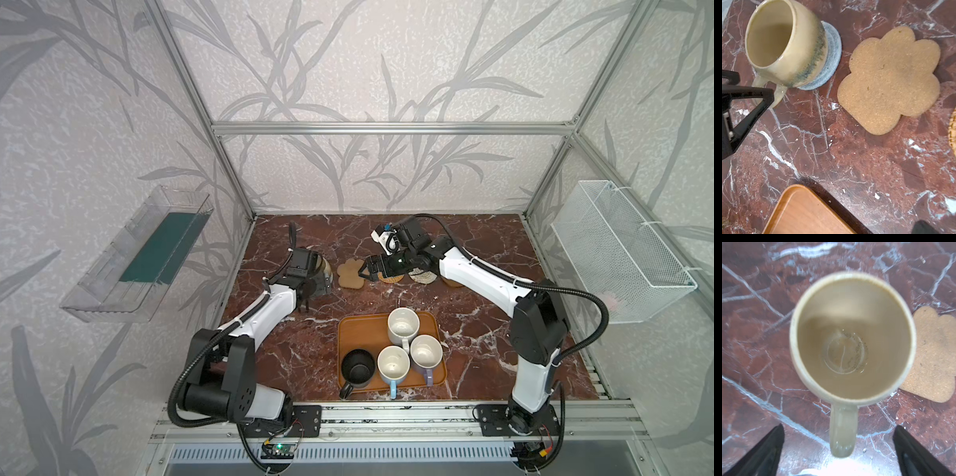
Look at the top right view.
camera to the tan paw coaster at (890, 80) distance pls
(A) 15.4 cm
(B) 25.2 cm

B

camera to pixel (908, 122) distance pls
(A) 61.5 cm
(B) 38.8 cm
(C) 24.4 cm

C

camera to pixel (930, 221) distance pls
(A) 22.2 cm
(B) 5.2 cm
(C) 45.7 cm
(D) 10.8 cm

A

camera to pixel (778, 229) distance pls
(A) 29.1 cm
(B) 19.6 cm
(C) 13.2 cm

A

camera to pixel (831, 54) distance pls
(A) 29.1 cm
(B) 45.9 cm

A

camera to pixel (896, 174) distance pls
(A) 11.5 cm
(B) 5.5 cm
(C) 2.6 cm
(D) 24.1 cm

D

